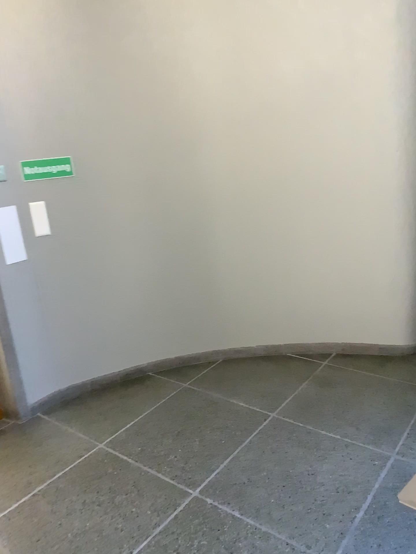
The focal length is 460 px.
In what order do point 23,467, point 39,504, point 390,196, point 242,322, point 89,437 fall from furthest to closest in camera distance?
point 242,322 > point 390,196 > point 89,437 > point 23,467 > point 39,504

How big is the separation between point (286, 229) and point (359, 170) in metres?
0.61

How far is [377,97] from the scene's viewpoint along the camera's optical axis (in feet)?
9.34

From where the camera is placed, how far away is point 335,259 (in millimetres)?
3201

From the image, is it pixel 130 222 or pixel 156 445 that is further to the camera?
pixel 130 222

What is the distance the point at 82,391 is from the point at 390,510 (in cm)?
199

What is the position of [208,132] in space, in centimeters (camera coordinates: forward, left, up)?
(302, -1, 91)

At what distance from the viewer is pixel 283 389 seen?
2924mm

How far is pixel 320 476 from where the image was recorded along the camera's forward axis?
2160 mm

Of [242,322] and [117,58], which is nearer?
[117,58]

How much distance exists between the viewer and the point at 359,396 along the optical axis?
277 centimetres

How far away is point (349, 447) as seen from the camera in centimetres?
233

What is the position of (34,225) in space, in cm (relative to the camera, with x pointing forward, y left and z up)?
(280, 104, 28)

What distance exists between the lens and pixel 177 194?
10.2ft

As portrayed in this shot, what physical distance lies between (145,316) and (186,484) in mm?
1313

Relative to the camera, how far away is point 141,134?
294cm

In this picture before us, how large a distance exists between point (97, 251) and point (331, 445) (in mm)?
1824

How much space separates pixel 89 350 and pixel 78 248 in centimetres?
71

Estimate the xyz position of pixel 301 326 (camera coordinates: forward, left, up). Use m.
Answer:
(3.38, -0.69, -0.41)

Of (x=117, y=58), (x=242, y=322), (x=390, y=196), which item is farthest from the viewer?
(x=242, y=322)

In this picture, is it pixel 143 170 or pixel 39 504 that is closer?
pixel 39 504

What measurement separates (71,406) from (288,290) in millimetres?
1662

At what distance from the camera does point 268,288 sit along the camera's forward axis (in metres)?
3.32
